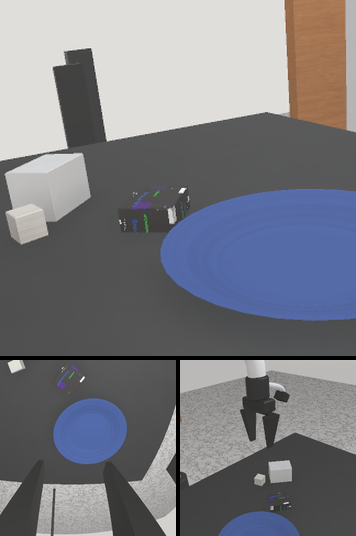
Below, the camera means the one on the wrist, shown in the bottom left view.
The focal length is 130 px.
**Question:** what is distance of the cube at 16,365 to the camera
(Unit: centimeters) Digits only.
**Answer:** 22.0

**Question:** how far between the plate at 90,431 and the cube at 16,365
(Unit: centimeters) Digits only.
**Answer:** 28.1

**Question:** Which is further off, pixel 163,456 or pixel 147,367?
**Answer:** pixel 163,456

**Question:** Along the optical axis, what's the offset from the plate at 90,431 to pixel 61,510 (centimeters)? Digits only.
**Answer:** 203.9

**Question:** Which is closest to the camera between pixel 94,433 and pixel 51,400?
**Answer:** pixel 51,400

**Question:** So how far is pixel 163,456 from pixel 94,433 (centimeters)? Digits only.
**Answer:** 199.4

**Question:** Estimate the camera's range to pixel 81,512. (Unit: centimeters) Digits only.
**Answer:** 259.0

**Question:** Does pixel 21,390 lie beyond 55 centimeters of the camera?
**Answer:** Nope.

